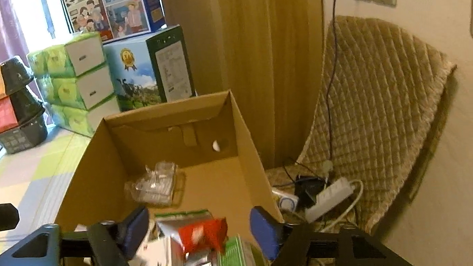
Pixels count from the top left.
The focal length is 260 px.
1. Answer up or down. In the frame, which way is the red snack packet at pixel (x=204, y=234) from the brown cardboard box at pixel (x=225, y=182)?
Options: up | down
down
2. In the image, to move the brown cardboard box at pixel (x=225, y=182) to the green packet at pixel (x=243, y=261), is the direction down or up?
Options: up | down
down
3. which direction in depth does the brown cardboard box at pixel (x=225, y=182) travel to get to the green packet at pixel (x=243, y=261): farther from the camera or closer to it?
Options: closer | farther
closer
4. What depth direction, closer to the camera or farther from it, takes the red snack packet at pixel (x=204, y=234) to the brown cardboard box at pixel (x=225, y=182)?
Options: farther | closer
farther
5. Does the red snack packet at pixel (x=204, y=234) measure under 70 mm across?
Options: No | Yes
Yes
